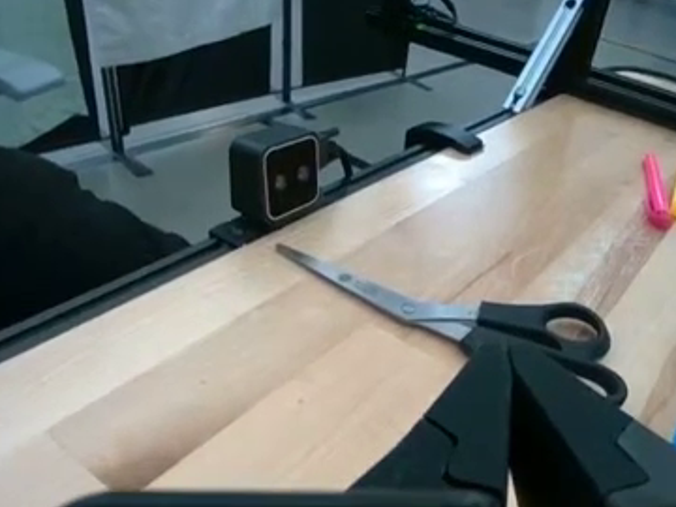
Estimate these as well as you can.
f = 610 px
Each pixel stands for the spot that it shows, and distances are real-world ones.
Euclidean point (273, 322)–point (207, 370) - 40 mm
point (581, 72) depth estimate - 601 mm
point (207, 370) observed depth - 266 mm
